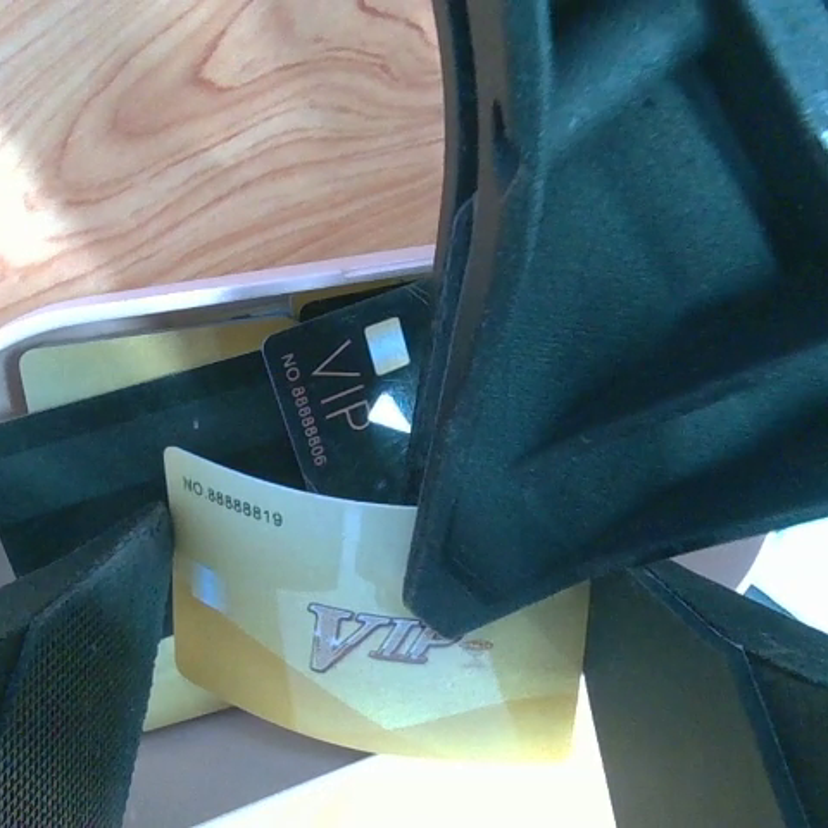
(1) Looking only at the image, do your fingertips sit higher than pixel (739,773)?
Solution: yes
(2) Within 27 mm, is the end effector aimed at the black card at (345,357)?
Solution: yes
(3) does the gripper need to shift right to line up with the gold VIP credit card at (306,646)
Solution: no
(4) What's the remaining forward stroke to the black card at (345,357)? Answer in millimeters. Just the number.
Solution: 30
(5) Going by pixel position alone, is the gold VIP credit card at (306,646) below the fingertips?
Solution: yes
